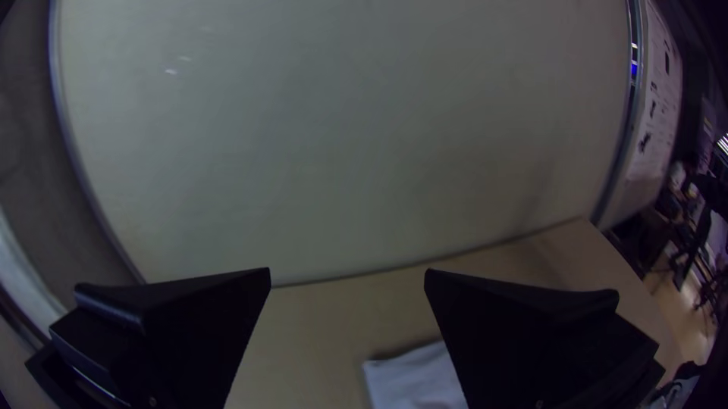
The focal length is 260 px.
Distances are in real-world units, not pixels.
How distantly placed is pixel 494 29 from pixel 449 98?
171 mm

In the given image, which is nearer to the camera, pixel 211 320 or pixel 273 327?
pixel 211 320

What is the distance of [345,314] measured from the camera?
487 millimetres

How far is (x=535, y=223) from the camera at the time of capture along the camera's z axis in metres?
0.616

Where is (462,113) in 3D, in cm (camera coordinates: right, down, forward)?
(20.7, -17.1, 41.8)

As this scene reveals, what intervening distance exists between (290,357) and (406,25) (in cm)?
59.3

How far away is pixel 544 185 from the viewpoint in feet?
1.794

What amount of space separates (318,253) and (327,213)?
10.0 cm

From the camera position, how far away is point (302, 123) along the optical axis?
1.273 feet

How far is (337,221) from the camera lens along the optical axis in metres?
0.501

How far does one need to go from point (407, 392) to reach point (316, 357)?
172mm

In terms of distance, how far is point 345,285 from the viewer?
546mm

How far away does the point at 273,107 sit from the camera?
365 millimetres

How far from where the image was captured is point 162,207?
0.412m

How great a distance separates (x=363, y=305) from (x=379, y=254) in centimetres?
12.0

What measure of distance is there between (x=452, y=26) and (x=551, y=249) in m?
0.640

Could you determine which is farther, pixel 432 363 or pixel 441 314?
pixel 432 363

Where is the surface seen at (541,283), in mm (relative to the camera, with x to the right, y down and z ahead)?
(476, 187, 494)

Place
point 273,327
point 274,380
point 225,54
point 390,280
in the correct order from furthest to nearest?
point 390,280, point 273,327, point 274,380, point 225,54

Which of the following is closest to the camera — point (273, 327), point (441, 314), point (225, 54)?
point (441, 314)

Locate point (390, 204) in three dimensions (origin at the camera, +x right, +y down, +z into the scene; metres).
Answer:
(0.083, -0.006, 0.500)

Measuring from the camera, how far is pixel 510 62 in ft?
1.210

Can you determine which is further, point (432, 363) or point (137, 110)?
point (432, 363)
